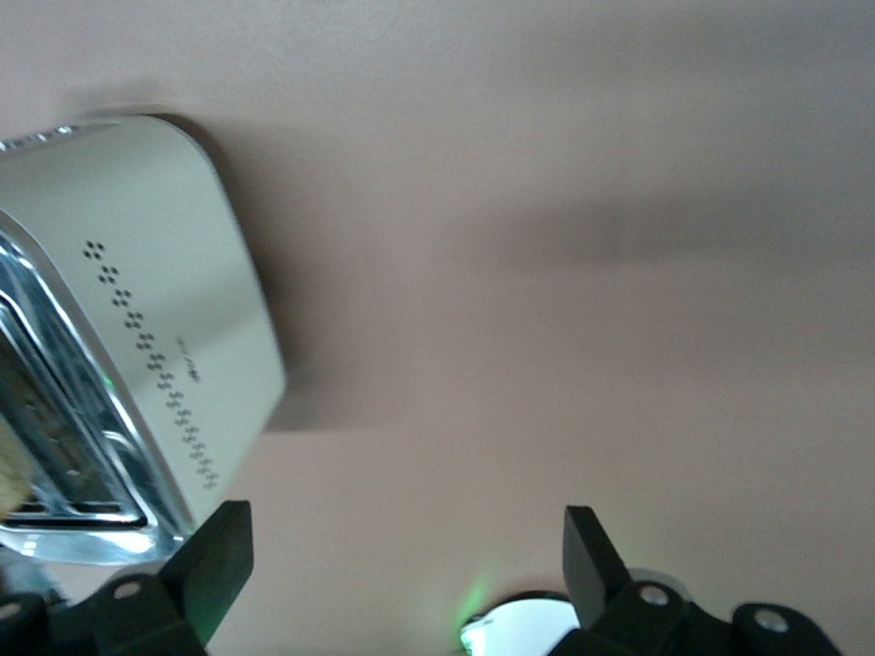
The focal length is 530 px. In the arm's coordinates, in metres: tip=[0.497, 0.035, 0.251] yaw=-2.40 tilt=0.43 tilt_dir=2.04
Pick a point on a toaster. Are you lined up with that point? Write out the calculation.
Toaster: at (144, 379)
Going straight down, the gripper lands at: (469, 250)
Offset right in the image ≈ -0.161 m
Offset up in the image ≈ -0.018 m
Image right, in the arm's axes = (cos(yaw), sin(yaw)) = (cos(-2.40), sin(-2.40)) = (-0.737, -0.675)
Image up, in the arm's axes = (-sin(yaw), cos(yaw)) = (0.675, -0.737)
Move = offset right · image right + offset up · image up = -0.161 · (-0.737, -0.675) + (-0.018) · (0.675, -0.737) = (0.107, 0.122) m
Goal = tip + move = (0.497, 0.035) + (0.107, 0.122) = (0.604, 0.157) m
Distance to move = √(0.107² + 0.122²) = 0.162 m
Lined up (within 0.02 m)? 0.162 ≥ 0.02, so no
